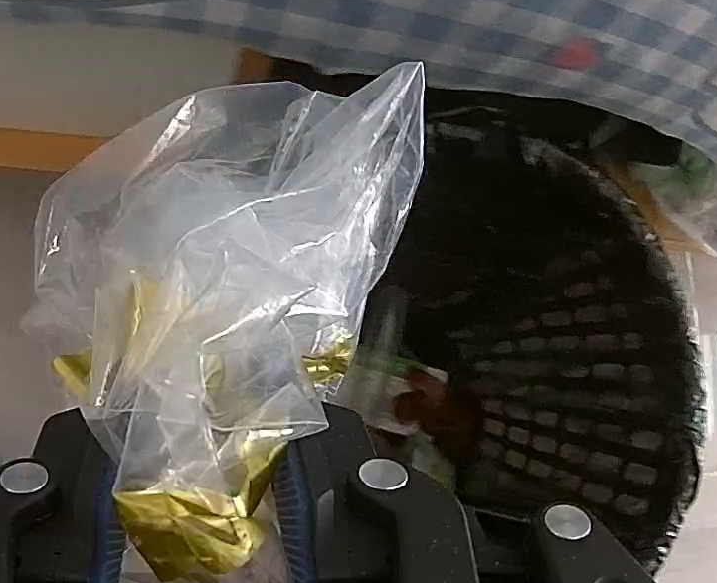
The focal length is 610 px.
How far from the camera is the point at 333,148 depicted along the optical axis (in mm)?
103

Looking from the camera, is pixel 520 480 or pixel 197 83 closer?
pixel 197 83

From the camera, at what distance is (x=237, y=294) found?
8.6cm

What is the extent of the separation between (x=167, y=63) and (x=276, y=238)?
22.4 cm

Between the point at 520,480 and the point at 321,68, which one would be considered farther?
the point at 520,480

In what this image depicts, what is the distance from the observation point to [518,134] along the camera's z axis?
0.31m

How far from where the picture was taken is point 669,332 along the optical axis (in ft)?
1.07

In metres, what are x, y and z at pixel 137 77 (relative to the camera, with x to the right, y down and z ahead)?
(-0.110, -0.109, 0.283)

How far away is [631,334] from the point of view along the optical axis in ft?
1.14

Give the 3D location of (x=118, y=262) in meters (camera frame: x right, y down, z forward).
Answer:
(-0.036, -0.004, 0.088)

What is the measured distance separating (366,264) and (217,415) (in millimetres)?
39

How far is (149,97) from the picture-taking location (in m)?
0.30

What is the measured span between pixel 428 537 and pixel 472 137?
0.26 m

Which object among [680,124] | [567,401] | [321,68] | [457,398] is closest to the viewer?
[321,68]

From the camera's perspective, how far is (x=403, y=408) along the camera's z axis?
19.57 inches

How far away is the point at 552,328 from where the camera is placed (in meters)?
0.40

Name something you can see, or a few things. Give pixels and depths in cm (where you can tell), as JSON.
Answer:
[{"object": "clear plastic bag", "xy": [236, 263]}, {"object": "black-lined trash bin", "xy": [554, 322], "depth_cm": 40.0}]

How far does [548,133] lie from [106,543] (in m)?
0.30
